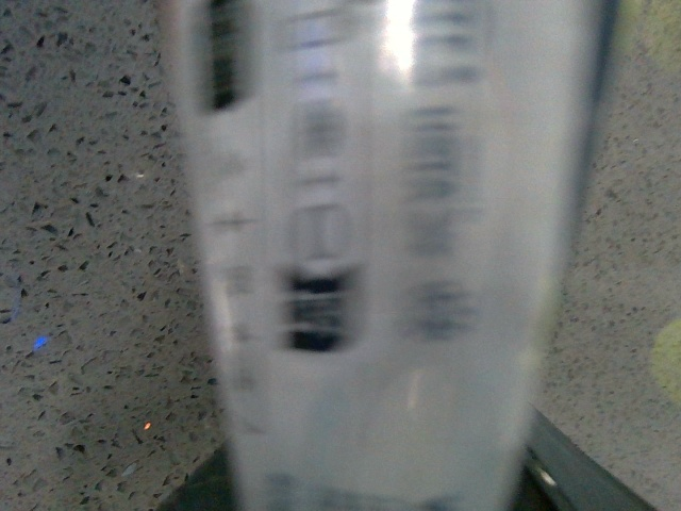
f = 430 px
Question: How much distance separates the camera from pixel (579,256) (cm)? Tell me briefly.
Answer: Its depth is about 16.6 cm.

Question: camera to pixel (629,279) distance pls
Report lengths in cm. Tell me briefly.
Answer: Roughly 17.9 cm from the viewpoint.

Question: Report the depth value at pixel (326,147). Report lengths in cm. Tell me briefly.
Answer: Pixel (326,147) sits about 5.5 cm away.

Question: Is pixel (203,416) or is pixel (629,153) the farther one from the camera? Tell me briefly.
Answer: I think pixel (629,153).

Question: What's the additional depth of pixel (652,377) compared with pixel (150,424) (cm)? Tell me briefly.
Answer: It's 8.2 cm deeper.

